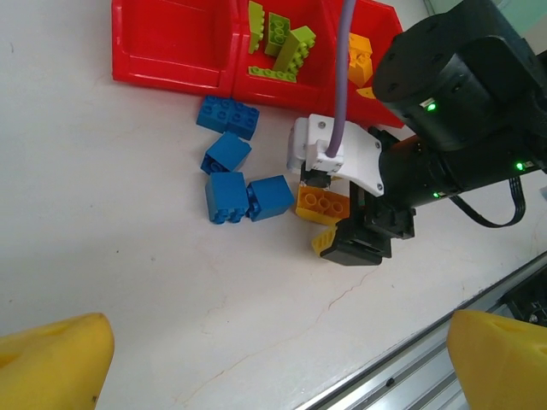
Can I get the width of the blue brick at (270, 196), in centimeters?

About 4.3 centimeters

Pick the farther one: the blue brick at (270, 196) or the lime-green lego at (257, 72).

The lime-green lego

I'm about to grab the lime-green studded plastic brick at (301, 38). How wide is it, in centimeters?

About 3.2 centimeters

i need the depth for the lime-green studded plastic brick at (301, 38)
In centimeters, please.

About 39.4 centimeters

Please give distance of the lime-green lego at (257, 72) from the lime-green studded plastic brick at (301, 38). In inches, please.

About 2.5 inches

